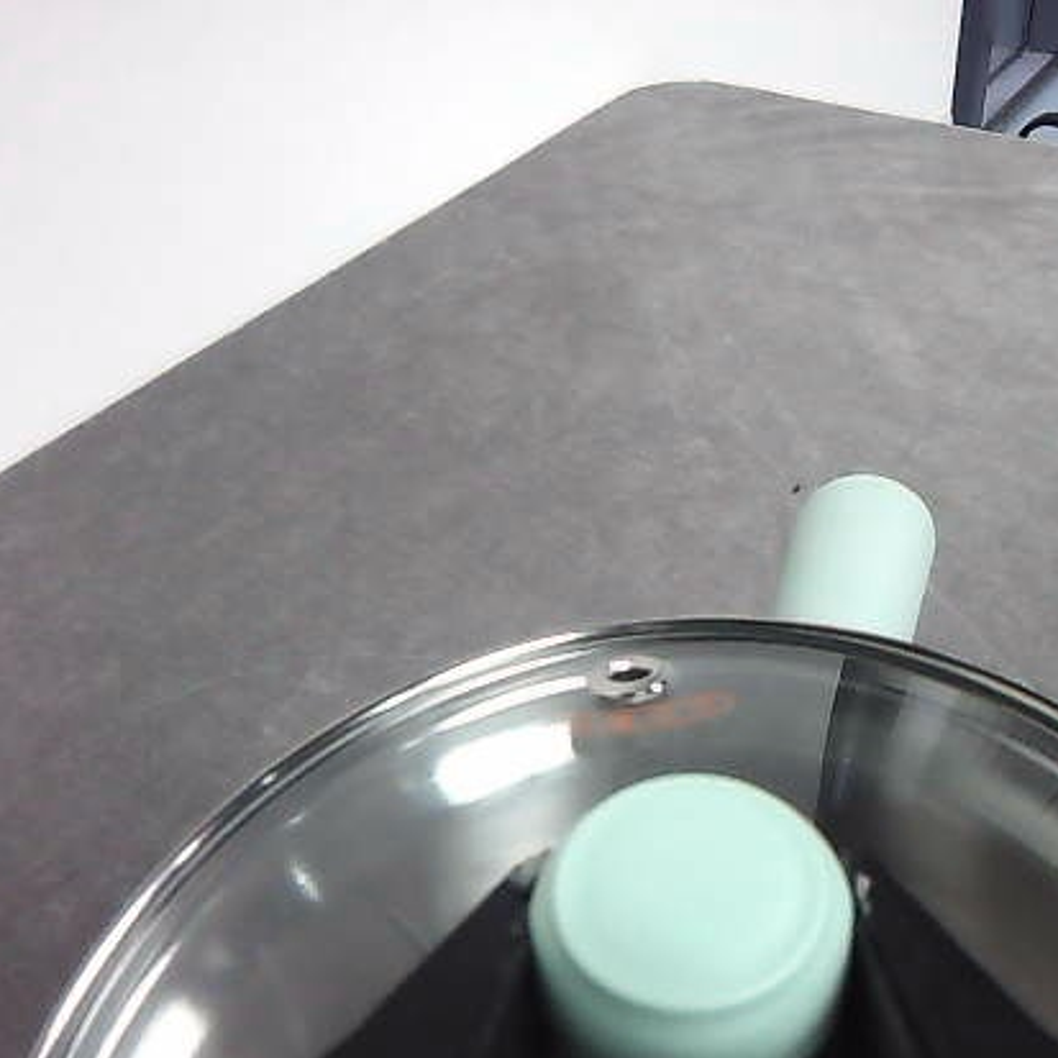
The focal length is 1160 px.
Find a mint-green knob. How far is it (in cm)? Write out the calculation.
Position in the image: (692, 903)
Opposite edges: (534, 936), (849, 936)
Span in the image = 849 - 534 = 315 px
True span ~ 2.7 cm
Distance from the camera = focal length * true span / span in the image = 1160 * 2.7 / 315 = 9.9 cm
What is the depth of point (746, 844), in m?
0.11
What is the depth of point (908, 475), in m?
0.46
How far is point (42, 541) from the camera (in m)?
0.44
